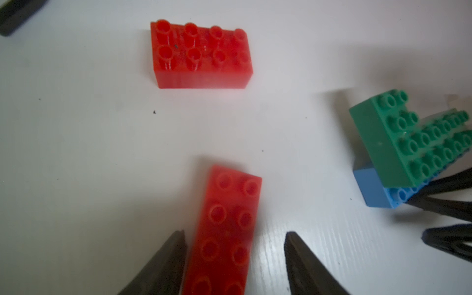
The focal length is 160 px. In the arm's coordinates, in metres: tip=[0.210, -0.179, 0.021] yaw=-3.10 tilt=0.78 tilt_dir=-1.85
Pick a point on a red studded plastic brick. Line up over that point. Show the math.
Red studded plastic brick: pixel (229, 217)
Where the gripper would land: (235, 239)
Offset right in the image ≈ -0.006 m
Offset up in the image ≈ 0.013 m
Image right, in the arm's axes = (cos(yaw), sin(yaw)) = (cos(-3.10), sin(-3.10)) = (-0.999, -0.042)
Image up, in the arm's axes = (-sin(yaw), cos(yaw)) = (0.042, -0.999)
Move = offset right * image right + offset up * image up = -0.006 * (-0.999, -0.042) + 0.013 * (0.042, -0.999) = (0.007, -0.013) m
Target = tip + move = (0.210, -0.179) + (0.007, -0.013) = (0.217, -0.192) m
Length of the move = sqrt(0.007^2 + (-0.013)^2) = 0.015 m
Lined up to begin with (within 0.02 m)? 0.015 < 0.02, so yes
